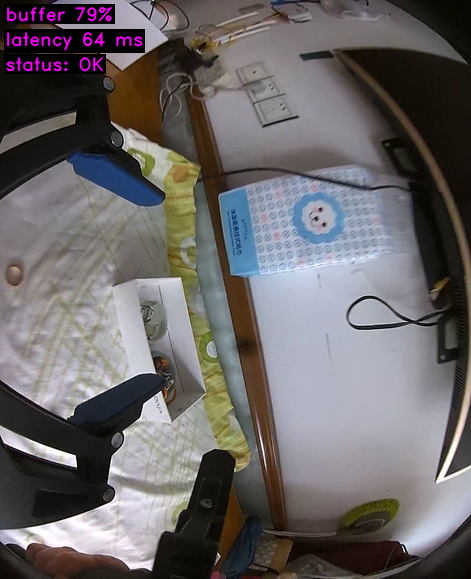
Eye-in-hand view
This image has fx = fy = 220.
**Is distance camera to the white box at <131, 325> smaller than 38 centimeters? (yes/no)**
Yes

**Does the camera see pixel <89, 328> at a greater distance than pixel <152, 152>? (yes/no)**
No

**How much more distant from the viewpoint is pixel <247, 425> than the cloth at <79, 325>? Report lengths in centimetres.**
24.1

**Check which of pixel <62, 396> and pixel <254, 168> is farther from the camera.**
pixel <254, 168>

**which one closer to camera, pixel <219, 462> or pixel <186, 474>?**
pixel <219, 462>

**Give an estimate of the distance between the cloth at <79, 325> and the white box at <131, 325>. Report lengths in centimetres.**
6.5

